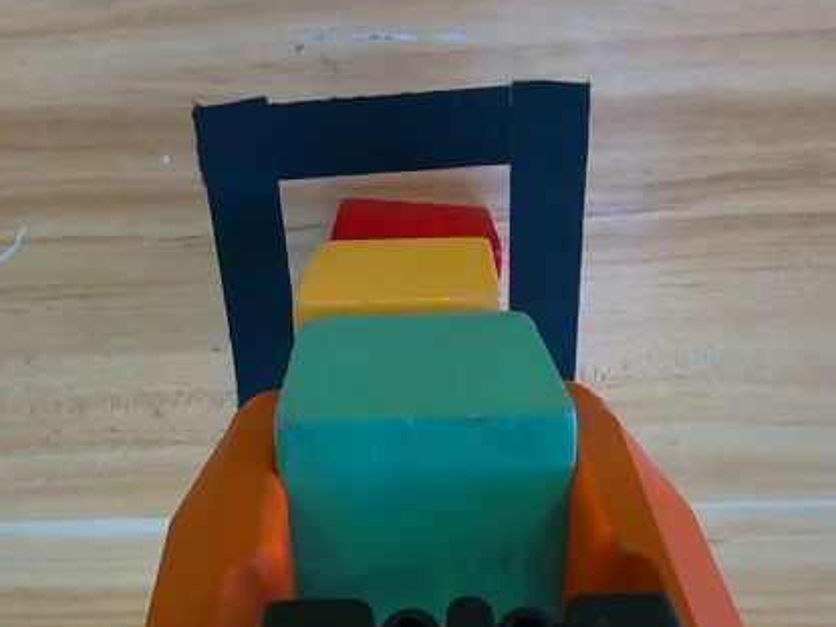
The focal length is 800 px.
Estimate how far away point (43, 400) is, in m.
0.248
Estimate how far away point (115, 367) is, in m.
0.242
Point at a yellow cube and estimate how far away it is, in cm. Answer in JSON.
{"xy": [397, 275], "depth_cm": 15.6}
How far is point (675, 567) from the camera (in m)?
0.094
